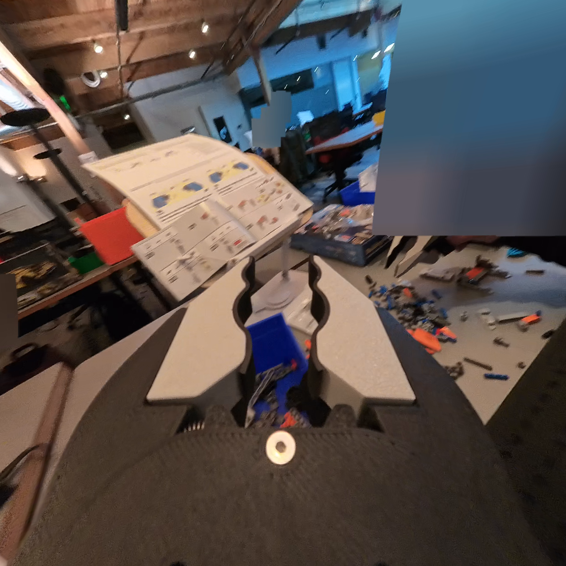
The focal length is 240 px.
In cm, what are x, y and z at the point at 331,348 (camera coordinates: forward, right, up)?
(7.6, 1.6, -2.1)

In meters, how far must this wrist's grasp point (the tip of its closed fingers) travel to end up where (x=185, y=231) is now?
0.335

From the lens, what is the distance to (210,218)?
1.451ft

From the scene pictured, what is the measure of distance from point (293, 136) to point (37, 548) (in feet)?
14.401

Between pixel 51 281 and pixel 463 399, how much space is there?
1987 mm

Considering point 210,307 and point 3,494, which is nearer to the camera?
point 210,307

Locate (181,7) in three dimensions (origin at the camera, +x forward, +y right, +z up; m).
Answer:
(4.230, -1.809, 4.913)

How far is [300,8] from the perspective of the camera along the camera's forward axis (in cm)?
497.8

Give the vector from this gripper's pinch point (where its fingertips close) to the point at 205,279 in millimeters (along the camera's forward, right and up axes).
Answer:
(254, -132, -9)

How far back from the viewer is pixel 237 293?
101 mm

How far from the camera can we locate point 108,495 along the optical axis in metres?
0.043

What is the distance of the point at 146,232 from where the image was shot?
0.415m

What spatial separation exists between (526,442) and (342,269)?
1.416 ft

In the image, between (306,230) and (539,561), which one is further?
(306,230)

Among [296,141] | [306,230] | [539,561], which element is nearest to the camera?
[539,561]

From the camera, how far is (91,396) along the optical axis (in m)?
0.517

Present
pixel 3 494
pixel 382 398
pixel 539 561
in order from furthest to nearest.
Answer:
pixel 3 494 > pixel 382 398 > pixel 539 561

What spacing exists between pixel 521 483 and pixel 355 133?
9.981ft

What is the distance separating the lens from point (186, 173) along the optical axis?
500 millimetres

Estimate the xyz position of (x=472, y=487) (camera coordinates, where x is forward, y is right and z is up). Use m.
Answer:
(0.047, 0.037, -0.040)

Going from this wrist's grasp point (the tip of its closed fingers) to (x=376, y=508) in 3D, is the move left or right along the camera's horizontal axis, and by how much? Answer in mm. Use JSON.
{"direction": "right", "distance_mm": 16}

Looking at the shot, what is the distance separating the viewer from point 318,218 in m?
0.753

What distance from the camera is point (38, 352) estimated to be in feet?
5.939

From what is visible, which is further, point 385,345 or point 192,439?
point 385,345

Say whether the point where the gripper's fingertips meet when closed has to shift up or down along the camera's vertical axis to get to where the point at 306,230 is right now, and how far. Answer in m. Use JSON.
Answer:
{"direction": "up", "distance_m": 0.149}

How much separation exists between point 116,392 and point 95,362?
73.1cm

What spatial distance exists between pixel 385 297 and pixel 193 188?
1.461 feet
